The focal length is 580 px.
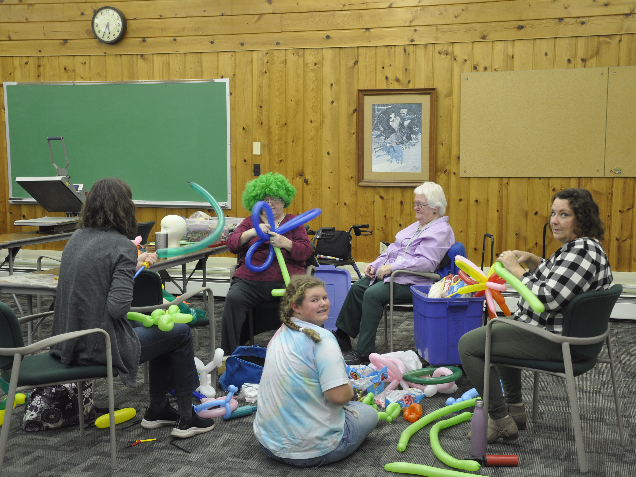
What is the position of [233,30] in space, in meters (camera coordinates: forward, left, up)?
(5.42, 0.79, 1.95)

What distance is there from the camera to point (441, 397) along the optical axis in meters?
3.13

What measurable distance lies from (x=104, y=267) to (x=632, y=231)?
14.4 ft

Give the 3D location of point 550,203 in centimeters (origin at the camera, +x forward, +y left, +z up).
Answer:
(498, -203, 31)

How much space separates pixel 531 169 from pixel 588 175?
0.46 meters

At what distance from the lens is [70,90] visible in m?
5.79

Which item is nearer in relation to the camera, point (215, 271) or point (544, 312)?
point (544, 312)

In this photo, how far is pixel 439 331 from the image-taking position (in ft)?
10.7

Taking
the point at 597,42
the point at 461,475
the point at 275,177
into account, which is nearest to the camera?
the point at 461,475

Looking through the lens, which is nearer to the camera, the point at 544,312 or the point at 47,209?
the point at 544,312

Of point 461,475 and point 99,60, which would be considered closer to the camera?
point 461,475

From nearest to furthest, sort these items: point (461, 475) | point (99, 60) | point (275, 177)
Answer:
point (461, 475) → point (275, 177) → point (99, 60)

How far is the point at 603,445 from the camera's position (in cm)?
248

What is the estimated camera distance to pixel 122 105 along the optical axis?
5715mm

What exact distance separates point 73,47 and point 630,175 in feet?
17.4

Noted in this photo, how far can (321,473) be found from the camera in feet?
7.45

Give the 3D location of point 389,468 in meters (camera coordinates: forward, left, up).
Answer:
(2.27, -0.28, -0.91)

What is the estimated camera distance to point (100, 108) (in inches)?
227

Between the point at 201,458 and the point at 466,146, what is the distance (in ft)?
12.0

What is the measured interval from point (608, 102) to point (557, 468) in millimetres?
3560

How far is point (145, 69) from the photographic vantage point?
222 inches

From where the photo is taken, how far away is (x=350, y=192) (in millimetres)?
5361

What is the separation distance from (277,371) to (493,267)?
4.02ft
